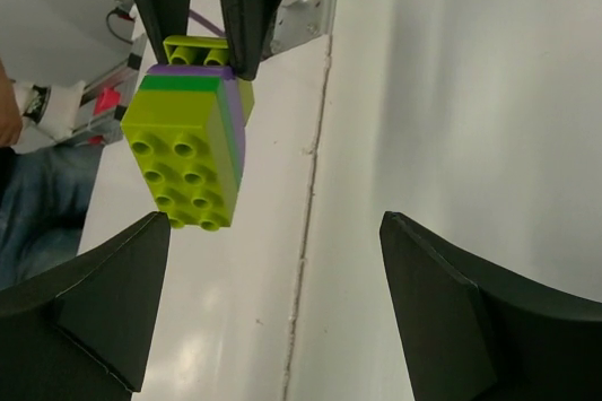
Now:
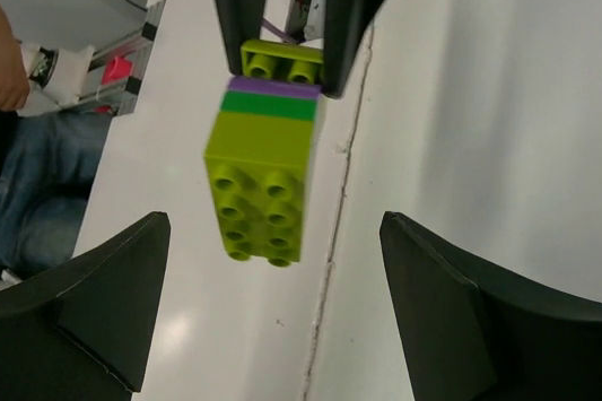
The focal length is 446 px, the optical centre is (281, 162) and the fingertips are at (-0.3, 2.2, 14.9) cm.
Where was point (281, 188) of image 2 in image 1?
[186, 146]
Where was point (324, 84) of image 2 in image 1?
[233, 66]
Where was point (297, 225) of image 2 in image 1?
[212, 184]
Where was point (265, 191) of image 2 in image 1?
[174, 151]
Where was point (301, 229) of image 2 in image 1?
[221, 192]
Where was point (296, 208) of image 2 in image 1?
[208, 168]
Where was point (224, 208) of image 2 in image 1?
[148, 172]
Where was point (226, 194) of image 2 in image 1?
[148, 160]
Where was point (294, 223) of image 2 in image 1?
[207, 181]
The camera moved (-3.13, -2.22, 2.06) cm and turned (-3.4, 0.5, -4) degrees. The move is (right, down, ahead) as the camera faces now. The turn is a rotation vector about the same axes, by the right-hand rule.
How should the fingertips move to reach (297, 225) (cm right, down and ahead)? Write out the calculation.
Match in image 1: (212, 184)
Lens distortion: small
Without the rotation = (212, 184) rotated by (3.4, -0.5, 4) degrees = (208, 153)
Shift in x = 208 - 297 = -89 px
Pixels from centre = 208 - 281 = -73 px
Depth = (focal length * move right - pixels from centre * move ahead) / shift = (446 * (-3.13) - (-73) * 2.06) / (-89) = (-1395.98 - (-150.38)) / (-89) = -1245.6 / (-89) = 14.0 cm
Right of the camera = (x - centre x) * depth / focal length = (297 - 281) * 14.0 / 446 = 0.5 cm
Down from the camera = (y - centre y) * depth / focal length = (225 - 162) * 14.0 / 446 = 2.0 cm
From the fingertips = (right, down, depth) - fingertips = (0.5, 2.0, 14.0) - (-0.3, 2.2, 14.9) = (0.8, -0.2, -0.9) cm
Between the fingers? yes
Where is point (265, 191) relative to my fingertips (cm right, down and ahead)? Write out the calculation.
Match in image 1: (174, 151)
Lens distortion: small
Without the rotation = (174, 151) rotated by (3.4, -0.5, 4) degrees = (171, 117)
Shift in x = 171 - 265 = -94 px
Pixels from centre = 171 - 281 = -110 px
Depth = (focal length * move right - pixels from centre * move ahead) / shift = (446 * (-3.13) - (-110) * 2.06) / (-94) = (-1395.98 - (-226.6)) / (-94) = -1169.38 / (-94) = 12.4 cm
Right of the camera = (x - centre x) * depth / focal length = (265 - 281) * 12.4 / 446 = -0.4 cm
Down from the camera = (y - centre y) * depth / focal length = (191 - 162) * 12.4 / 446 = 0.8 cm
From the fingertips = (right, down, depth) - fingertips = (-0.4, 0.8, 12.4) - (-0.3, 2.2, 14.9) = (-0.1, -1.4, -2.5) cm
Between the fingers? no
